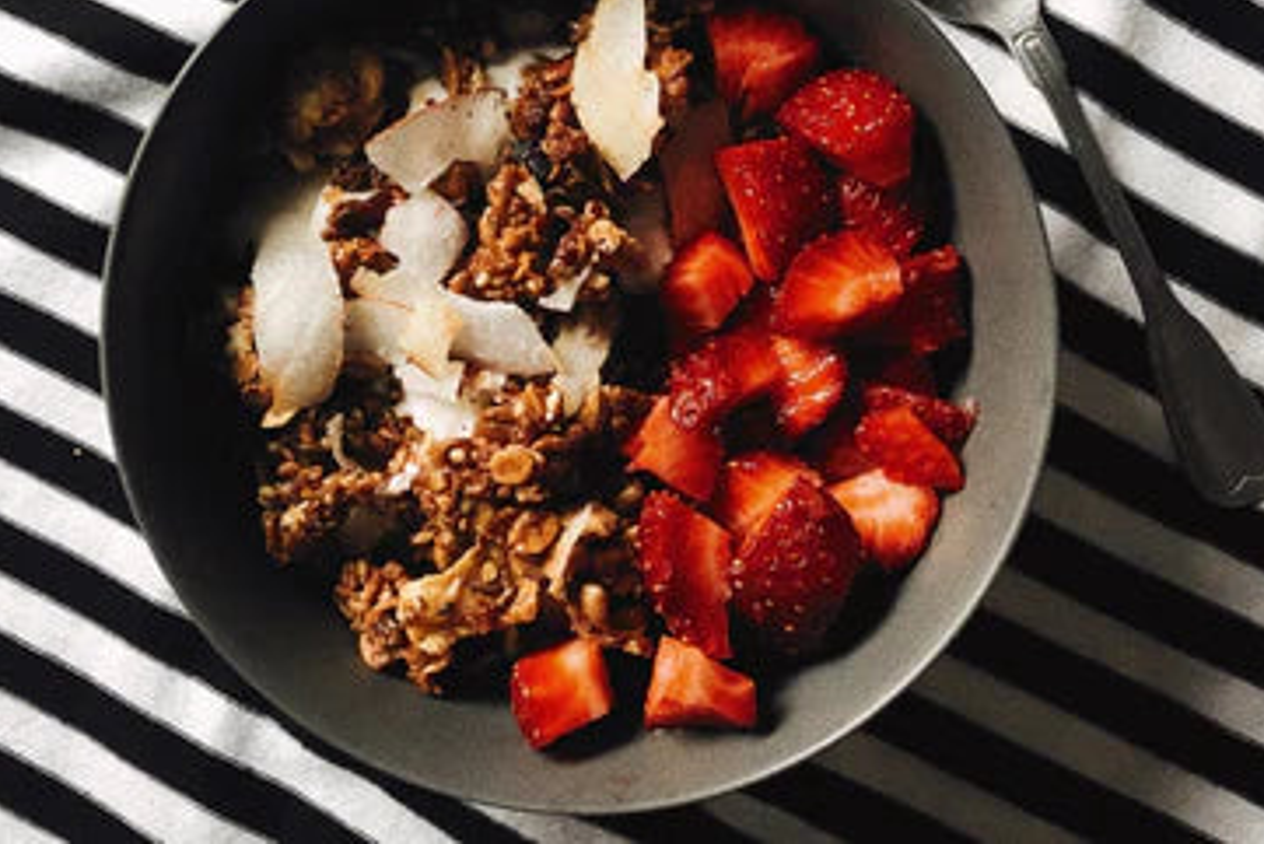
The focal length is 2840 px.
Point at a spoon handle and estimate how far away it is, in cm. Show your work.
Position in the image: (1174, 334)
Edges: (1027, 26), (1255, 502)
Apparent span = sqrt((1255 - 1027)**2 + (502 - 26)**2) = 528 px
Actual span ~ 9.4 cm
Distance from the camera = focal length * actual span / apparent span = 2840 * 9.4 / 528 = 50.6 cm
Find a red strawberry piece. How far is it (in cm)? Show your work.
Position in the image: (796, 569)
Edges: (775, 646), (817, 488)
Apparent span = sqrt((817 - 775)**2 + (646 - 488)**2) = 163 px
Actual span ~ 2.7 cm
Distance from the camera = focal length * actual span / apparent span = 2840 * 2.7 / 163 = 47.0 cm
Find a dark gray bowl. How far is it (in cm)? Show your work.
Position in the image: (215, 239)
Edges: (110, 407), (1041, 246)
Apparent span = sqrt((1041 - 110)**2 + (407 - 246)**2) = 945 px
Actual span ~ 16.1 cm
Distance from the camera = focal length * actual span / apparent span = 2840 * 16.1 / 945 = 48.4 cm
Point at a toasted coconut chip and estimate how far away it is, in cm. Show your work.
Position in the image: (295, 302)
Edges: (288, 418), (295, 180)
Apparent span = sqrt((295 - 288)**2 + (418 - 180)**2) = 238 px
Actual span ~ 4.1 cm
Distance from the camera = focal length * actual span / apparent span = 2840 * 4.1 / 238 = 48.9 cm
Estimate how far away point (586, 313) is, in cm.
48.3
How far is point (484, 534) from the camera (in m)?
0.481
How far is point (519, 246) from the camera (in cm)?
47.9
